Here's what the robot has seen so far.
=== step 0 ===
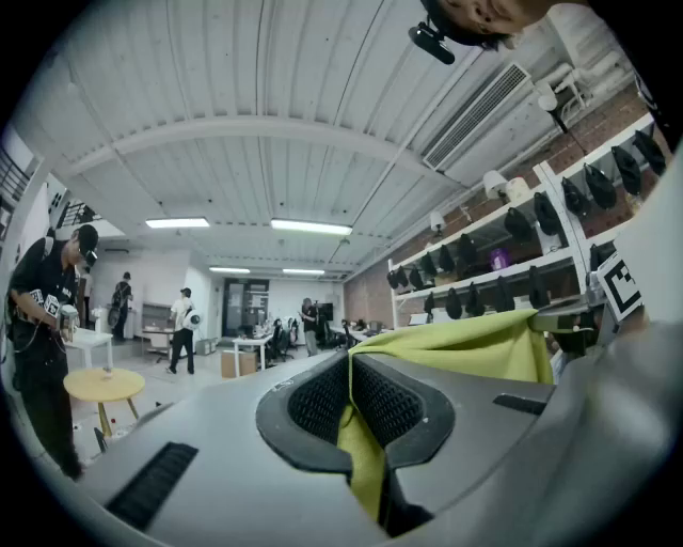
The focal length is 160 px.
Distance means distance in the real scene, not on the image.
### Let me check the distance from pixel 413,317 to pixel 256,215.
Around 9.7 feet

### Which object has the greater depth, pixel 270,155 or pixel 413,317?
Pixel 413,317

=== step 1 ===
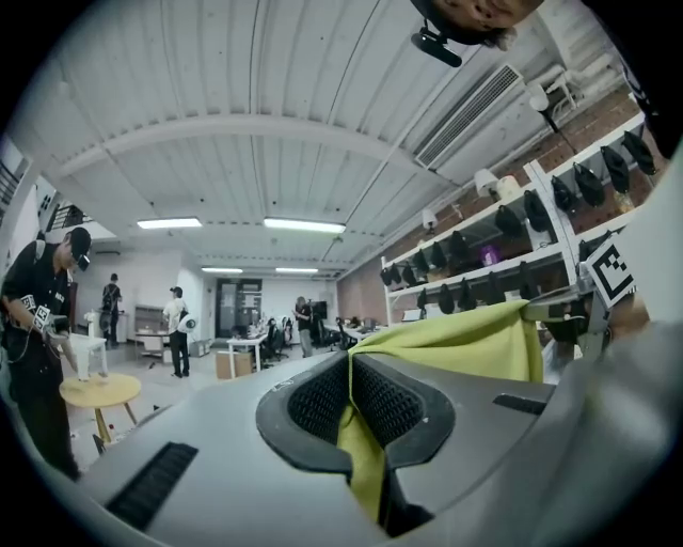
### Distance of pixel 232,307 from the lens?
Around 15.8 feet

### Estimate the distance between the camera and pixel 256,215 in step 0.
Around 8.0 feet

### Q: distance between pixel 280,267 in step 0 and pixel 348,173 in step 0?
Around 11.5 feet

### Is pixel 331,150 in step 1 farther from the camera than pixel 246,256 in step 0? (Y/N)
N

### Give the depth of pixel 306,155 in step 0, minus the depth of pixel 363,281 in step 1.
-9.4 feet

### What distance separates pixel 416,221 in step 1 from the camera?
Around 7.9 feet

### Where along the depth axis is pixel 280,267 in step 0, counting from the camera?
Around 14.8 feet

